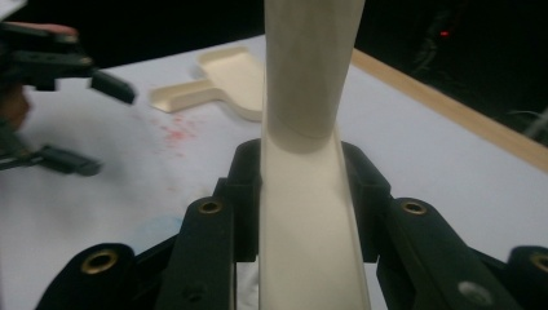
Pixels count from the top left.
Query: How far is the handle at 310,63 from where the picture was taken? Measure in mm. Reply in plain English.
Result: The depth is 76 millimetres.
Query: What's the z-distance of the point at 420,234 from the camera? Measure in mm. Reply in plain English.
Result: Roughly 62 millimetres.
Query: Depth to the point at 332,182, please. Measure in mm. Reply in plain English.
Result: It's about 86 millimetres away.
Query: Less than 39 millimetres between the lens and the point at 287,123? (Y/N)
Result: N
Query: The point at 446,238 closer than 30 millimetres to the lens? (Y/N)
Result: N
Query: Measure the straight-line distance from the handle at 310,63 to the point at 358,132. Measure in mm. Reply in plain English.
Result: Just about 290 millimetres.
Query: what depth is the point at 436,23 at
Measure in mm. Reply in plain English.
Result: The depth is 1590 millimetres.
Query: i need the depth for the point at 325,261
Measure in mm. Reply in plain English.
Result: Looks like 71 millimetres.
